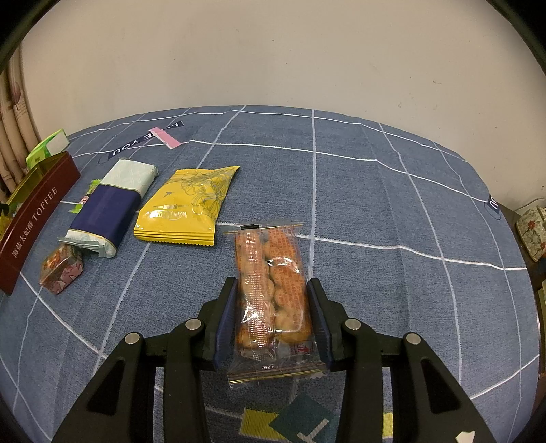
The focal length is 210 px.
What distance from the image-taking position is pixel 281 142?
0.243 metres

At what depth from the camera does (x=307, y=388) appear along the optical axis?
0.290 ft

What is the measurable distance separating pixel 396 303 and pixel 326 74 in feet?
1.168

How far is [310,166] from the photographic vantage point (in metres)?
0.210

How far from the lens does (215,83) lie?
31.9cm

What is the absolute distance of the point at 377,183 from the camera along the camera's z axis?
0.647 ft

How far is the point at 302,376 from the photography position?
0.093m

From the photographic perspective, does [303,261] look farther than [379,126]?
No

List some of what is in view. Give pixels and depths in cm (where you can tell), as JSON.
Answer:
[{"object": "yellow packet", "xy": [188, 208], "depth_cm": 14.7}, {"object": "small floral-wrapped cube", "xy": [61, 269]}]

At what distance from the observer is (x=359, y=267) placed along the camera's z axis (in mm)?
137

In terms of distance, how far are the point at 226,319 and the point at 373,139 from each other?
303 millimetres

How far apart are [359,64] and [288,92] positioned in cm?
14.0

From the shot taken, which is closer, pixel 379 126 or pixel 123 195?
pixel 123 195

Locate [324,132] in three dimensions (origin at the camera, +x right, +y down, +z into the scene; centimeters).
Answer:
(7.3, -14.2, 26.9)

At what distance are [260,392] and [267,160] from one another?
207 millimetres

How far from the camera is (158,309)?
11.5cm

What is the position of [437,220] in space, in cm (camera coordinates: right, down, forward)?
(17.1, -1.2, 16.8)

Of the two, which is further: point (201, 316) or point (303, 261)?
point (303, 261)
